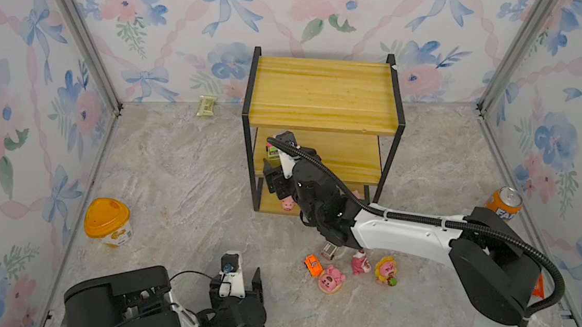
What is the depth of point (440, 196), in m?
1.020
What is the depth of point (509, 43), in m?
1.077
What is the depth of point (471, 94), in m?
1.231
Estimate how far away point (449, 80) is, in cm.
119.2
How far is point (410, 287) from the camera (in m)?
0.875
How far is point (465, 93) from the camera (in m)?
1.225
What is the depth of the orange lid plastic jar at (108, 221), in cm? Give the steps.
Physical size: about 10.8 cm
Opposite edges: (108, 197), (108, 245)
Apparent size = 245 - 197 = 48 px
Focal length: about 390 px
Depth = focal length * physical size / apparent size = 390 * 10.8 / 48 = 87.8 cm
